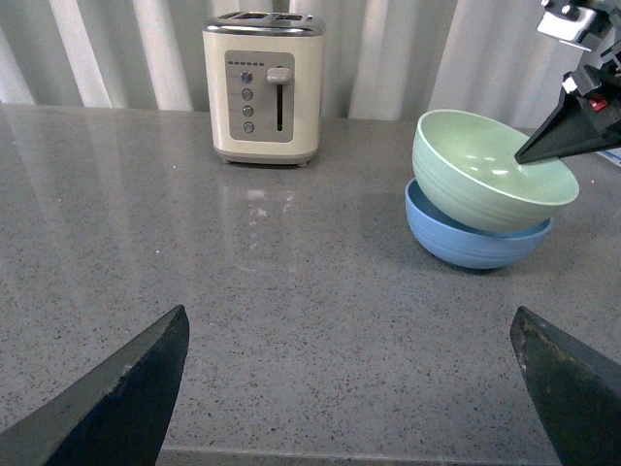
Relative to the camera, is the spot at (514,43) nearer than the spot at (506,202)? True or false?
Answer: False
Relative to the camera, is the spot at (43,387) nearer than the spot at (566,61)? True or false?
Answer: True
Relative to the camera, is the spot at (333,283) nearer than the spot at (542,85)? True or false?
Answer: True
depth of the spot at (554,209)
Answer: 29.0cm
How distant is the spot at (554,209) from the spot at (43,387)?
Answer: 37.8cm
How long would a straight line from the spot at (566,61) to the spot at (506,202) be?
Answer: 61.7cm
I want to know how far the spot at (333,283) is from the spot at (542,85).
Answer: 66.5cm
